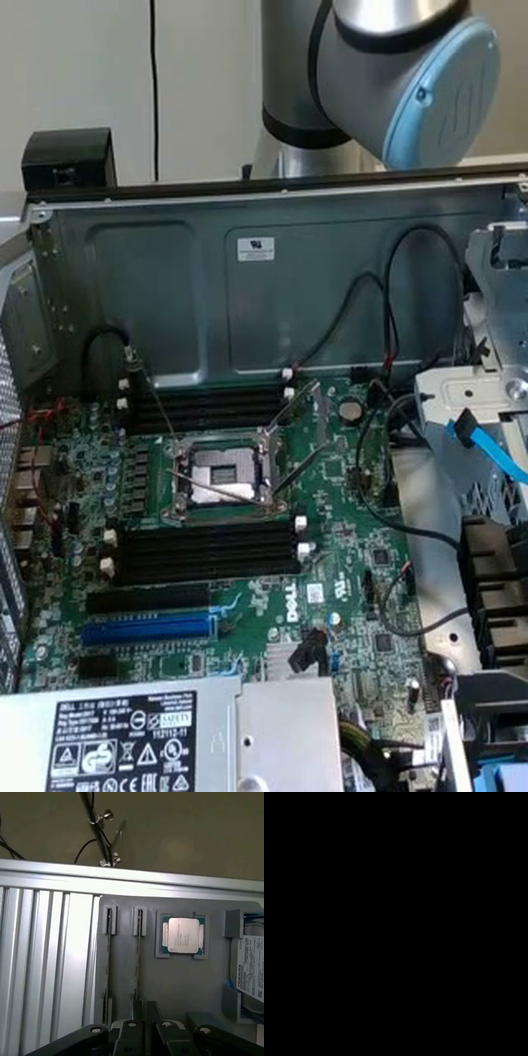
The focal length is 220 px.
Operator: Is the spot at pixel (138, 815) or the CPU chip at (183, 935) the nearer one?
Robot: CPU chip at (183, 935)
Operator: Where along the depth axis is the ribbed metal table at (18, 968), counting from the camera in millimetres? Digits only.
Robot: 280
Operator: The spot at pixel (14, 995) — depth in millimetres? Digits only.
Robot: 278
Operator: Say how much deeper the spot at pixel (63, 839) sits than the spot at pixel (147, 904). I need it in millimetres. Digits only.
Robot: 865
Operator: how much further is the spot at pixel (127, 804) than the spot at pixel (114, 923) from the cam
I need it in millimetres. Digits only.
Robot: 922
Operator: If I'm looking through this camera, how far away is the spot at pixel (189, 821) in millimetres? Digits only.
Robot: 1177
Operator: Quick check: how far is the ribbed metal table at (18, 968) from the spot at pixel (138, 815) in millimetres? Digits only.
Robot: 1114
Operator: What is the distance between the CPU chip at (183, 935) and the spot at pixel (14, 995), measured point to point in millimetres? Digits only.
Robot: 231
